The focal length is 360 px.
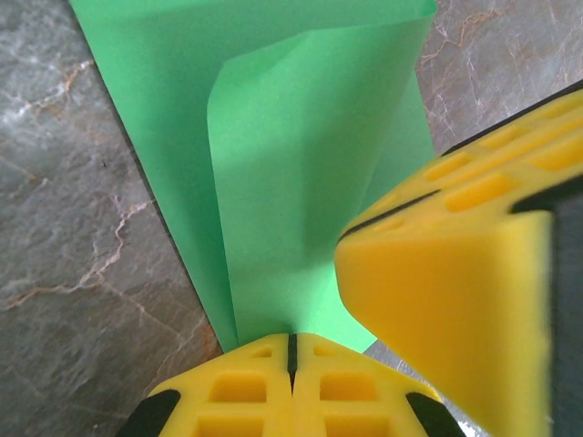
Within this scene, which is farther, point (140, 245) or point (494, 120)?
point (494, 120)

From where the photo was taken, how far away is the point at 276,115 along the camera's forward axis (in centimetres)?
8.9

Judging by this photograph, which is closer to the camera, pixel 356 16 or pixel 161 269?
pixel 161 269

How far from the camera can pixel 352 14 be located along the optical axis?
103 millimetres

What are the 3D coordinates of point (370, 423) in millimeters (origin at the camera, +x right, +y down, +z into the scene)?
(14, 34, 58)

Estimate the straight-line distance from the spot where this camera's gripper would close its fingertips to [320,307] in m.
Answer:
0.01

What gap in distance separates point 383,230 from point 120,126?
55 millimetres

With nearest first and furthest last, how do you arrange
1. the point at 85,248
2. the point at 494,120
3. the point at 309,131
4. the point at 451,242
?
the point at 451,242
the point at 85,248
the point at 309,131
the point at 494,120

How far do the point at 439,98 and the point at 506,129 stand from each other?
59 mm

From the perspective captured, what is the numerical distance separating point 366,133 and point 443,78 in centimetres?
4.5

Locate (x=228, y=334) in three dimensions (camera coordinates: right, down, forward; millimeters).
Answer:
(-14, 28, 86)

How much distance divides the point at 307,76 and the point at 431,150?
0.06 m

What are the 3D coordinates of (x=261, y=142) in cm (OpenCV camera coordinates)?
(-0.6, -1.9, 8.6)

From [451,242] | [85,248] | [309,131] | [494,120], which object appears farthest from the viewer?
[494,120]

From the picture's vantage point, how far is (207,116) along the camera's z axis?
8.0cm

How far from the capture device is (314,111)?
95mm

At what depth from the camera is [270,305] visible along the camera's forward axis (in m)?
0.09

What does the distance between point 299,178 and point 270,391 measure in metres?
0.05

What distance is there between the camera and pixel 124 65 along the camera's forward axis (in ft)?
0.23

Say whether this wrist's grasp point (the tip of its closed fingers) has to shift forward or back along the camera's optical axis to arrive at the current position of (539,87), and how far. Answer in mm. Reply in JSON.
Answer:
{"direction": "forward", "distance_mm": 74}

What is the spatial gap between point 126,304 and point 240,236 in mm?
29

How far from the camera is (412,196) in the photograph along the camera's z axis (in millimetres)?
69

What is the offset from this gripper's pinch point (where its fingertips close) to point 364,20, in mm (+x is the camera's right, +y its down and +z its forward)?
(22, -94, 13)

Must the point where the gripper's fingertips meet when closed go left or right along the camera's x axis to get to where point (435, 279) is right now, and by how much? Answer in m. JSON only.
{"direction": "right", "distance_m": 0.020}

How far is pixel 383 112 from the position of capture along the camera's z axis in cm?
11.1

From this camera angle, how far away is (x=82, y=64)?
67 millimetres

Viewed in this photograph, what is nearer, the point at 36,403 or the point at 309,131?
the point at 36,403
